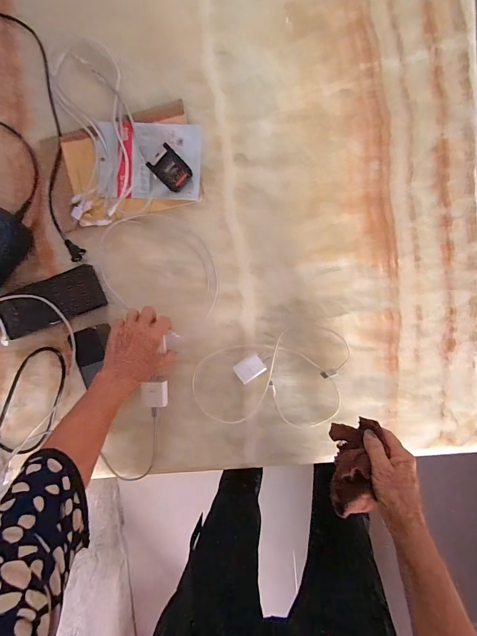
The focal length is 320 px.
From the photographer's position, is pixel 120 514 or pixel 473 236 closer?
pixel 473 236

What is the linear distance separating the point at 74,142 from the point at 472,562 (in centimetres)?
186.0

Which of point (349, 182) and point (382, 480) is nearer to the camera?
point (382, 480)

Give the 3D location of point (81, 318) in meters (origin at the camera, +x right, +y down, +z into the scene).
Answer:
(-0.264, 0.000, 0.534)

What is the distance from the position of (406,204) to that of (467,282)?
159 millimetres

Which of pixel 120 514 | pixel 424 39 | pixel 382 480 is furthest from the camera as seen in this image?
pixel 120 514

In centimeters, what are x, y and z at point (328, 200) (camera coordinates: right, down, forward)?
(14.5, -19.0, 51.1)

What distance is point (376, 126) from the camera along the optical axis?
499 millimetres

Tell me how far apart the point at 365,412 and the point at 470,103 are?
513 millimetres

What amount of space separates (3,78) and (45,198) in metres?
0.206

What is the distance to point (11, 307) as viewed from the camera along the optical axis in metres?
0.526

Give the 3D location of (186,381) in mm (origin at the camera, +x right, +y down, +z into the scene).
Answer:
(-91, 109, 547)

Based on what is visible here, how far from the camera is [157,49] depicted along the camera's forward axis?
50.6 centimetres

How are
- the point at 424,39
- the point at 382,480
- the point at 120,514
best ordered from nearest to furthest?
the point at 382,480, the point at 424,39, the point at 120,514

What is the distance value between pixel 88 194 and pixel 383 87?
49.7cm

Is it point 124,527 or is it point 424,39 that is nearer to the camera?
point 424,39

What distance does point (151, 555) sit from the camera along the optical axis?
1.137 metres

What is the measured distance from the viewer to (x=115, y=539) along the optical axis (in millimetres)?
1055

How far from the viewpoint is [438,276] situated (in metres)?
0.513

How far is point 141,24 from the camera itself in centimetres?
50.6

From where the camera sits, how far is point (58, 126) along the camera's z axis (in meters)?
0.522

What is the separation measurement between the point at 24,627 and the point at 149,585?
3.882ft

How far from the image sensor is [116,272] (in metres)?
0.536
